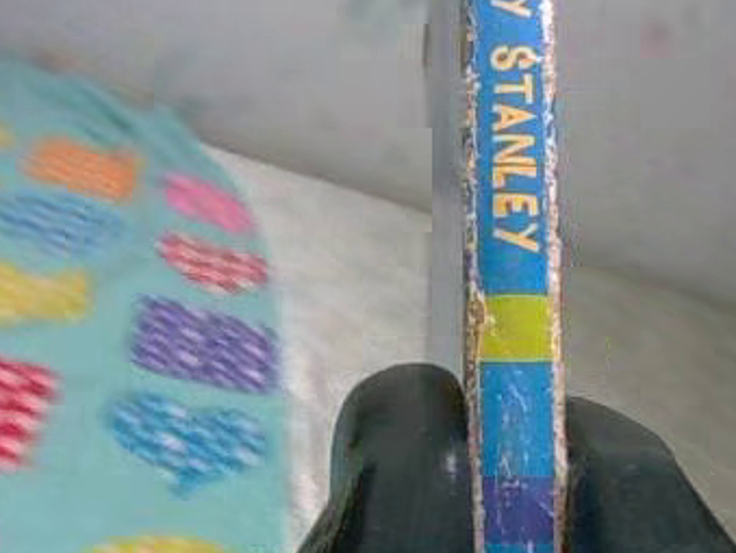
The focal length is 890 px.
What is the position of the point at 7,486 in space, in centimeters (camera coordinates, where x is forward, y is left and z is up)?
(57.5, 23.1, -13.6)

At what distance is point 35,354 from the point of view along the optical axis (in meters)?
0.713

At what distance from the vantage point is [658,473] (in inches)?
2.74

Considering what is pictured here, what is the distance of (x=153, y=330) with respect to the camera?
802mm

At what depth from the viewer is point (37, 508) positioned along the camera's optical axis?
565 mm

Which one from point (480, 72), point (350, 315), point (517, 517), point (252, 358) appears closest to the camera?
point (517, 517)

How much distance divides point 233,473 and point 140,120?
71.1 cm

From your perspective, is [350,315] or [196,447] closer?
[196,447]

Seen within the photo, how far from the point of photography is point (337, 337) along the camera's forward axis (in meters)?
0.917

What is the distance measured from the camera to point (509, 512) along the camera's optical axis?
0.227 feet

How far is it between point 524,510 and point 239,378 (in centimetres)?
72.6

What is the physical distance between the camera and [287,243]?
1.086 meters

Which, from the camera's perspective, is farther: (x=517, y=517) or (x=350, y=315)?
(x=350, y=315)

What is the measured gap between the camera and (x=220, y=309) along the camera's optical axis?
0.883m

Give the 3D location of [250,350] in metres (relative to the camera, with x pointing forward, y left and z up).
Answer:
(0.835, 0.108, -0.071)

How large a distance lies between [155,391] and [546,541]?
683mm

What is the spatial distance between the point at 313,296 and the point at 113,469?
39.7 cm

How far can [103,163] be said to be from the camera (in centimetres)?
107.2

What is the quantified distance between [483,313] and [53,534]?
0.538 m

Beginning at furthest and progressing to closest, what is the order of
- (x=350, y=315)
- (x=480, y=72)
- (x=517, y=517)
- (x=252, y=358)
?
(x=350, y=315), (x=252, y=358), (x=480, y=72), (x=517, y=517)

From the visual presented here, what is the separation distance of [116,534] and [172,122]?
815 mm

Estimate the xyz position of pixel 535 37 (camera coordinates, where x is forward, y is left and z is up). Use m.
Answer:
(0.090, -0.017, 0.024)

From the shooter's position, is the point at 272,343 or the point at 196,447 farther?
the point at 272,343
